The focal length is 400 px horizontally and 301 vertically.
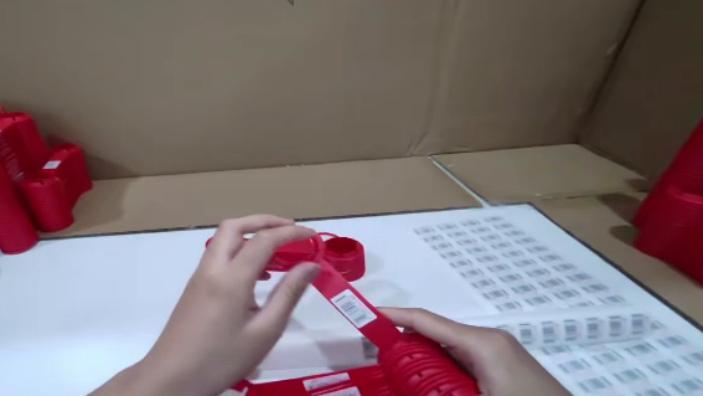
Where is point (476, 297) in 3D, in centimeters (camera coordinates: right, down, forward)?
(10.3, 11.3, 37.6)

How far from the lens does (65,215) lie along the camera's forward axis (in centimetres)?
44.0

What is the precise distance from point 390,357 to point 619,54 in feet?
2.05

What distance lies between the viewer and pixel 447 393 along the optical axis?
20.6 centimetres

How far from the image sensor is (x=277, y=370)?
29.4cm

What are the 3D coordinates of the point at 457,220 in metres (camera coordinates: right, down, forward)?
(0.115, 0.033, 0.486)

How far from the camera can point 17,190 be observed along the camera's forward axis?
385 mm

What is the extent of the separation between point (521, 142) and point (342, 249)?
1.493ft

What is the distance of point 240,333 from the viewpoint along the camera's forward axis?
0.20 m

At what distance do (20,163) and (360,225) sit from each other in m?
0.41

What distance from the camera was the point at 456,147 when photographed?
2.211 ft

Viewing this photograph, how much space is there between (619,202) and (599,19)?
0.31 m

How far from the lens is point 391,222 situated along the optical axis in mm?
476

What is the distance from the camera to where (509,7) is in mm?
522

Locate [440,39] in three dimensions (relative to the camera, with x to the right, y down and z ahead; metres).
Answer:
(0.111, -0.271, 0.532)

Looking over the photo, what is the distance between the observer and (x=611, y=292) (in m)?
0.39
